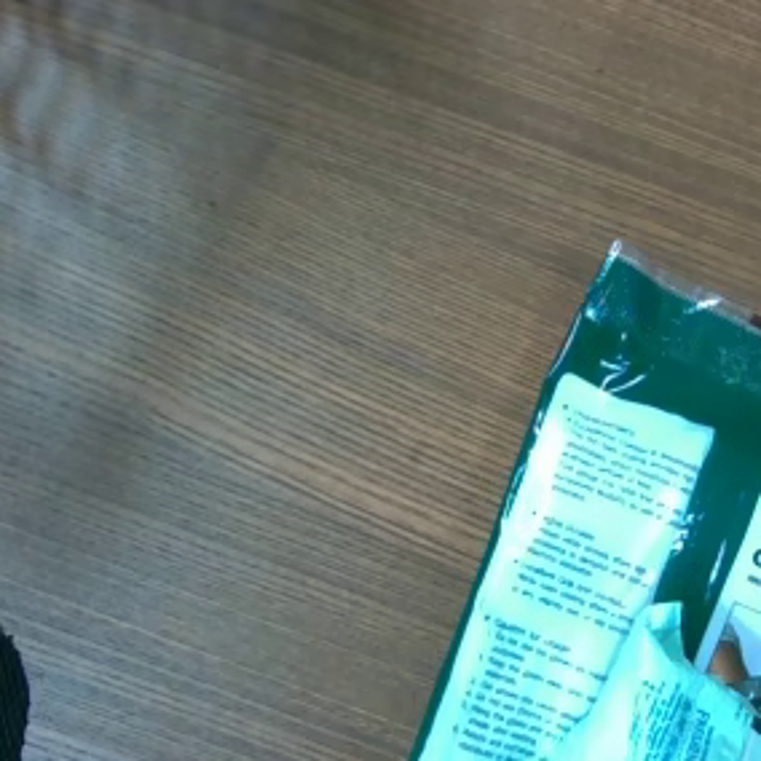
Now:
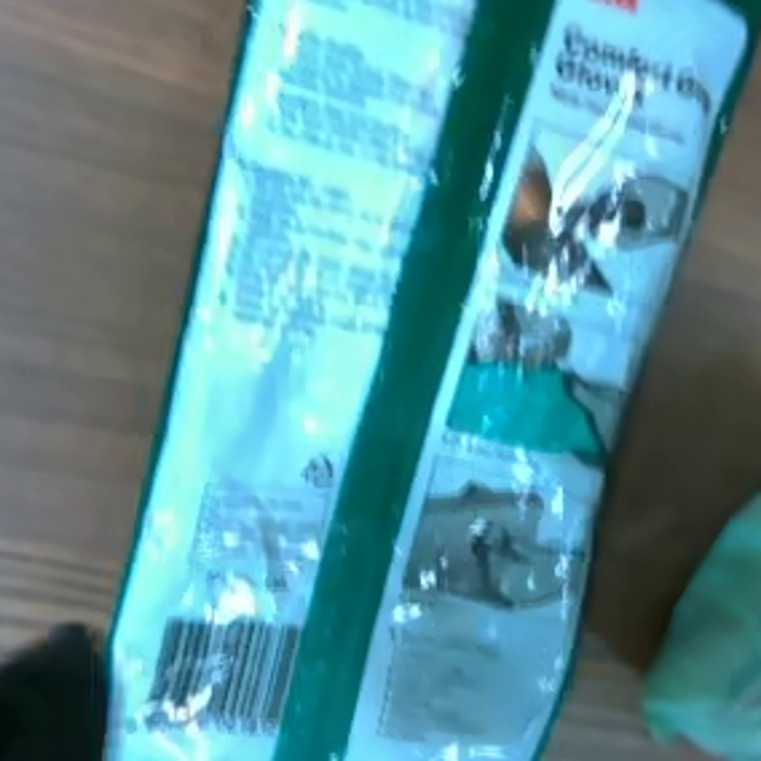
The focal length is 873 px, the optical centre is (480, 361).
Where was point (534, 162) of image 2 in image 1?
[729, 636]
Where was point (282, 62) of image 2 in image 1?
[529, 537]
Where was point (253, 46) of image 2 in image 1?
[508, 522]
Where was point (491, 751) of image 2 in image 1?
out of view
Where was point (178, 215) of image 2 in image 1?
[424, 644]
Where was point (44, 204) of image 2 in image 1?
[324, 623]
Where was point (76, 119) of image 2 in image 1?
[362, 558]
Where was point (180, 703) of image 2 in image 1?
out of view
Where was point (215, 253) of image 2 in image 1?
[455, 688]
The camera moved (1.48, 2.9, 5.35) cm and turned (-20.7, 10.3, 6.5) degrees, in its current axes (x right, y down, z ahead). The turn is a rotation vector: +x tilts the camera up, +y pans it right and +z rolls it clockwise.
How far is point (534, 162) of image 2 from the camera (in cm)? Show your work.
Match in image 1: (729, 636)
Lens distortion: small
Corrected for the turn = (729, 636) rotated by (20.7, -10.3, -6.5) degrees = (568, 289)
Parallax in y = 289 - 162 = 127 px
Pixels from centre = 289 - 361 = -72 px
Depth = (focal length * move down - pixels from centre * move ahead) / parallax = (873 * 2.9 - (-72) * 5.35) / 127 = (2531.7 - (-385.2)) / 127 = 2916.9 / 127 = 23.0 cm
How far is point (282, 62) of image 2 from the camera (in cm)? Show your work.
Match in image 1: (529, 537)
Lens distortion: small
Corrected for the turn = (529, 537) rotated by (20.7, -10.3, -6.5) degrees = (372, 220)
Parallax in y = 220 - 62 = 158 px
Pixels from centre = 220 - 361 = -141 px
Depth = (focal length * move down - pixels from centre * move ahead) / parallax = (873 * 2.9 - (-141) * 5.35) / 158 = (2531.7 - (-754.35)) / 158 = 3286.05 / 158 = 20.8 cm
